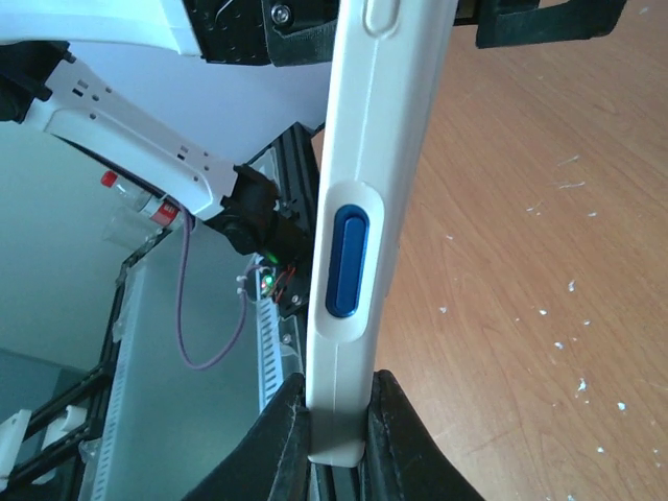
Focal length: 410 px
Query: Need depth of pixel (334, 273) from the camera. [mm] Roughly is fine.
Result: Looks like 64 mm.
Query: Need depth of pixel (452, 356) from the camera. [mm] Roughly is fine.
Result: Looks like 375 mm.
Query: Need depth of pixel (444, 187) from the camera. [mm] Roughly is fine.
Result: Looks like 476 mm.
